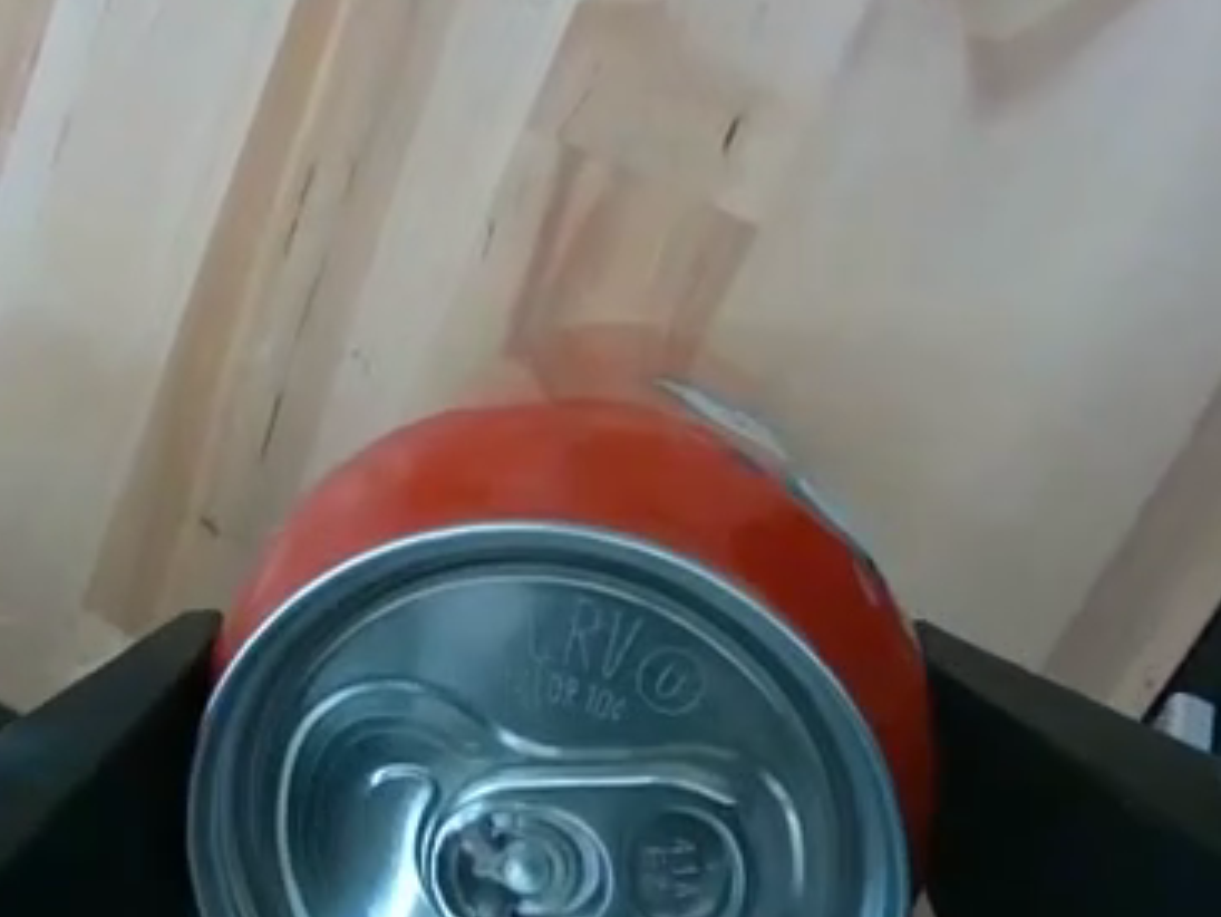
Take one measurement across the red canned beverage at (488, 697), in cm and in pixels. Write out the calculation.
True size ≈ 5.4 cm
Edge pixels: (215, 697), (924, 697)
Size in pixels = 924 − 215 = 709 px
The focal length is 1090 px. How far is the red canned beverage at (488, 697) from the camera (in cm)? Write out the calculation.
Depth = focal length × true size ÷ size in pixels = 1090 × 5.4 ÷ 709 = 8.3 cm
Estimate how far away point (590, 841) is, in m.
0.08
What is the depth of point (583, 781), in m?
0.08
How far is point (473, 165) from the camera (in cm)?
19.4
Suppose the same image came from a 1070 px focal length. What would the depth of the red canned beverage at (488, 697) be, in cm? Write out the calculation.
Depth = focal length × true size ÷ size in pixels = 1070 × 5.4 ÷ 709 = 8.1 cm
